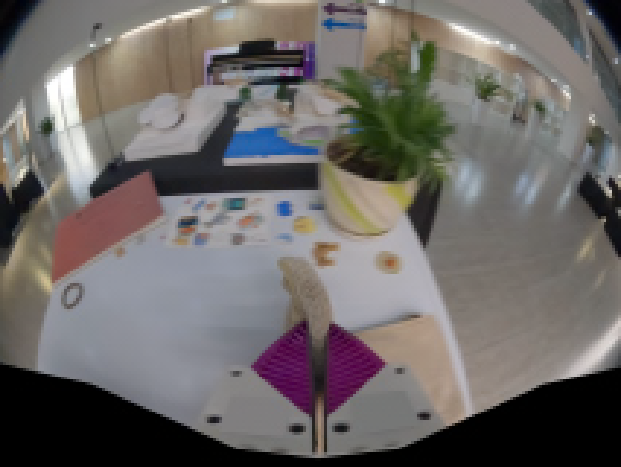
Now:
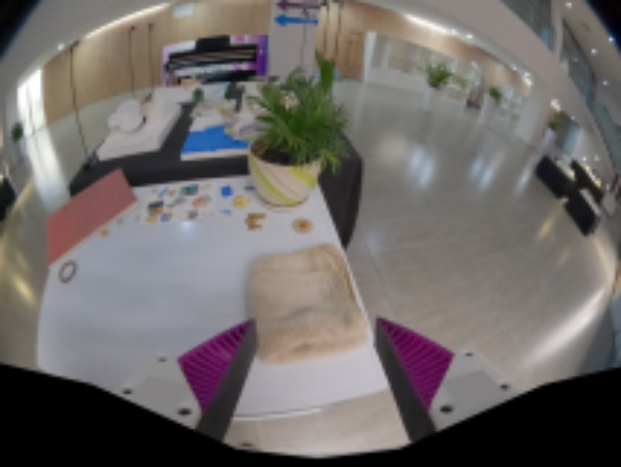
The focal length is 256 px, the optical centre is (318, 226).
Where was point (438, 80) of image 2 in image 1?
[486, 92]
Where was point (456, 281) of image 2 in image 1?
[511, 310]
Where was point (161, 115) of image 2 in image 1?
[202, 112]
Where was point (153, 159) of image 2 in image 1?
[189, 162]
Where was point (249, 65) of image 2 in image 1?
[295, 71]
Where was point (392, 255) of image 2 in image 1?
[450, 280]
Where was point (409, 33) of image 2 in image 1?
[453, 43]
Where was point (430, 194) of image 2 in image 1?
[486, 213]
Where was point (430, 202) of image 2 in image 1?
[487, 223]
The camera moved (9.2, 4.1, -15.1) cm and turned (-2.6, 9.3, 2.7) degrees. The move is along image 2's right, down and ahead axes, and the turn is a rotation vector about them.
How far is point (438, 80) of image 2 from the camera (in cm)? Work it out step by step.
In image 1: (486, 92)
Lens distortion: too large to triangulate
Depth ~ 387.0 cm
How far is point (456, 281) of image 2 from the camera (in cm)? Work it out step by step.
In image 1: (511, 310)
Lens distortion: too large to triangulate
Depth ~ 158.8 cm
